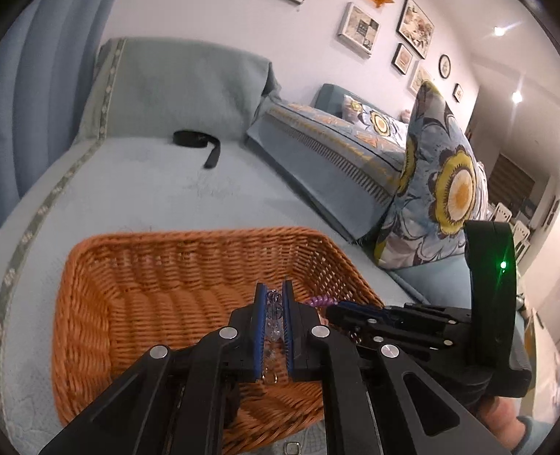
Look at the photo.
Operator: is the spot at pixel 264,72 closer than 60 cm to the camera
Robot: Nope.
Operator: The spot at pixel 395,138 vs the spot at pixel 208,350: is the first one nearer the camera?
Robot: Nope.
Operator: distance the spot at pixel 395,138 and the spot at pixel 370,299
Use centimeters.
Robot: 131.5 cm.
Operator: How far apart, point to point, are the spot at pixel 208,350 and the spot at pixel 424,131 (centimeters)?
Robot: 44.1 cm.
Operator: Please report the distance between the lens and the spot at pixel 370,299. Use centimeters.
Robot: 21.4 cm.
